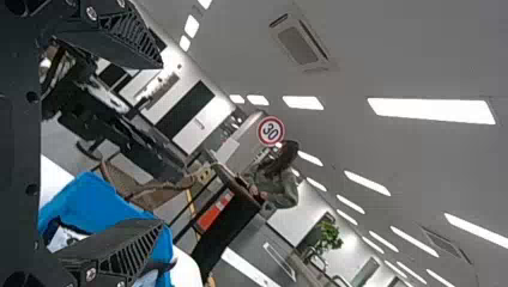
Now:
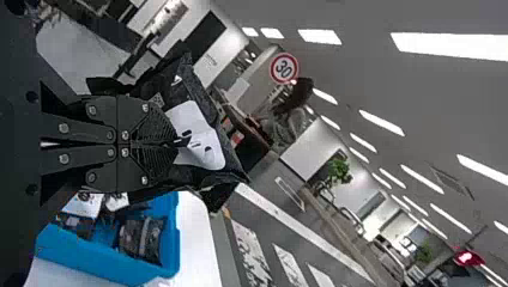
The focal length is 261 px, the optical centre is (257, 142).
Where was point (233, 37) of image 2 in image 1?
[220, 104]
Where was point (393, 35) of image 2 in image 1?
[370, 100]
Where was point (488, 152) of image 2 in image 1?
[474, 210]
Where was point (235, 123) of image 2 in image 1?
[225, 182]
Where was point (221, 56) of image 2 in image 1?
[208, 121]
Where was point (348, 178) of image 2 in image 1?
[338, 243]
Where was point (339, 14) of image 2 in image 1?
[320, 84]
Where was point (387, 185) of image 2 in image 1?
[379, 250]
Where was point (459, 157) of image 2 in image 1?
[447, 216]
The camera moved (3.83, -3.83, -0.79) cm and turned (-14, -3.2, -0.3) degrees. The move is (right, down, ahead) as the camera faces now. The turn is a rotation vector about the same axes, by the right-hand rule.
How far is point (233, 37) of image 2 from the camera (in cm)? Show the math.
Same point in image 1: (220, 104)
Lens distortion: small
Corrected for the turn = (220, 104) rotated by (14, 3.2, 0.3) degrees = (233, 35)
Disparity in y = 35 - 37 = -2 px, too small to triangulate
Depth by eye ~ 738.0 cm
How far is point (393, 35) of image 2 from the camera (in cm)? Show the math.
Same point in image 1: (370, 100)
Lens distortion: small
Corrected for the turn = (370, 100) rotated by (14, 3.2, 0.3) degrees = (398, 29)
Disparity in y = 29 - 35 = -6 px, too small to triangulate
Depth by eye ~ 280.4 cm
